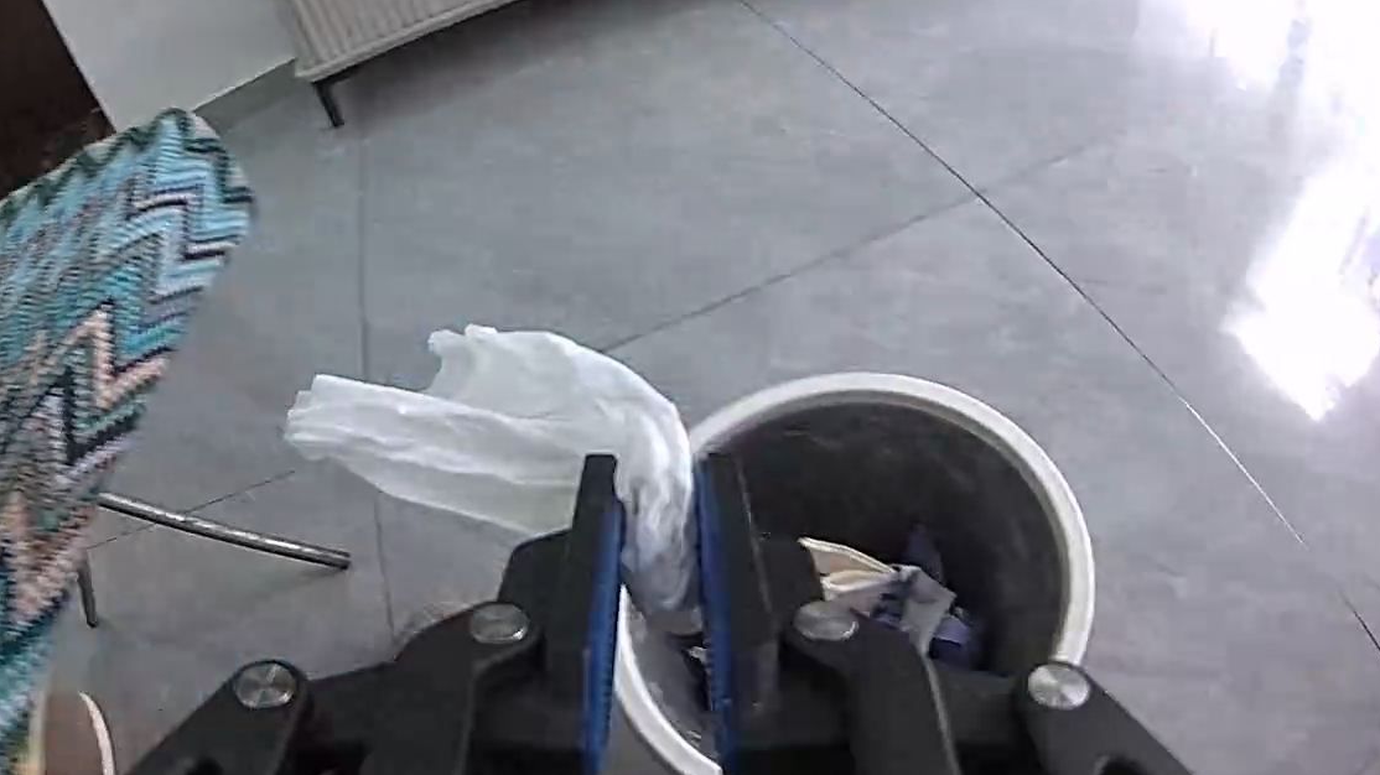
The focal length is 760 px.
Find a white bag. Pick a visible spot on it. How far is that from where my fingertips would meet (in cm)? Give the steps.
Where the fingertips would meet: pixel (667, 486), depth ~ 12.9 cm
White bag: pixel (496, 440), depth ~ 13.6 cm
Forward = object depth - fingertip depth = 13.6 - 12.9 = 0.7 cm
Right of the fingertips ~ -3.2 cm
Down from the fingertips ~ -0.6 cm
Distance = sqrt(forward**2 + right**2 + down**2) = sqrt(0.7**2 + (-3.2)**2 + (-0.6)**2) = 3.3 cm
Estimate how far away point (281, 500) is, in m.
0.77
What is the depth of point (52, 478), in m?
0.21
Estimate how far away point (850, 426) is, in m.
0.42
